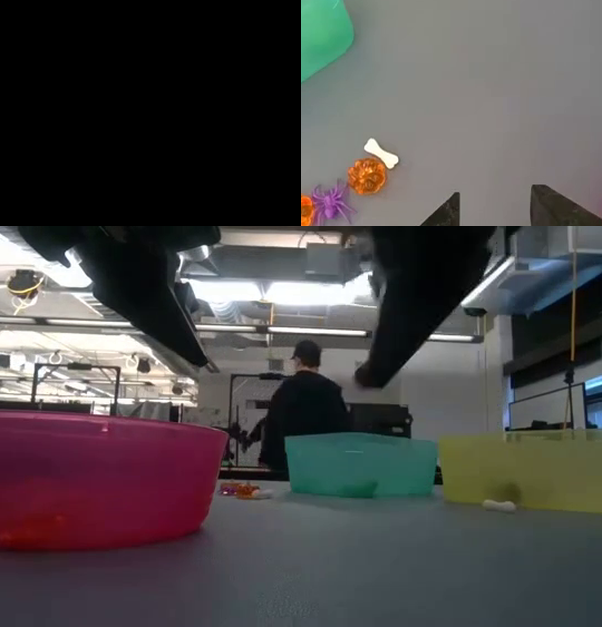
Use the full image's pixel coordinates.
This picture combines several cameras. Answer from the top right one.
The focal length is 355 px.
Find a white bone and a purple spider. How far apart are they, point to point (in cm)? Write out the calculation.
White bone: at (382, 153), depth ≈ 23.3 cm
Purple spider: at (332, 202), depth ≈ 22.2 cm
Difference across the image ≈ 4.3 cm
Depth difference = 23.3 - 22.2 = 1.1 cm
Distance = sqrt(difference across the image^2 + depth difference^2) = sqrt(4.3^2 + 1.1^2) = 4.4 cm
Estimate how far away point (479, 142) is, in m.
0.23
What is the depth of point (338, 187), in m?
0.23
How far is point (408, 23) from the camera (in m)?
0.27
